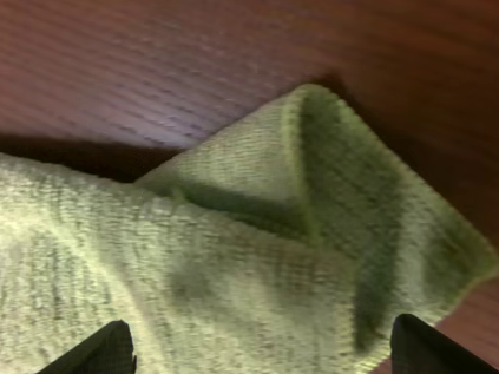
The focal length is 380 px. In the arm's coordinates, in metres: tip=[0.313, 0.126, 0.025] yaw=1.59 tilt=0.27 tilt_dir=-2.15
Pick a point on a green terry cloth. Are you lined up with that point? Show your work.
Green terry cloth: pixel (258, 255)
Going straight down, the gripper lands at: (268, 307)
Offset right in the picture: about -0.003 m
Offset up in the picture: about 0.016 m
Picture right, in the arm's axes = (cos(yaw), sin(yaw)) = (cos(1.59), sin(1.59)) = (-0.019, 1.000)
Picture up, in the arm's axes = (-sin(yaw), cos(yaw)) = (-1.000, -0.019)
Move = offset right * picture right + offset up * picture up = -0.003 * (-0.019, 1.000) + 0.016 * (-1.000, -0.019) = (-0.016, -0.003) m
New position = tip + move = (0.313, 0.126) + (-0.016, -0.003) = (0.297, 0.123) m
Distance to move = sqrt((-0.016)^2 + (-0.003)^2) = 0.016 m
Lined up (within 0.02 m)? 0.016 < 0.02, so yes
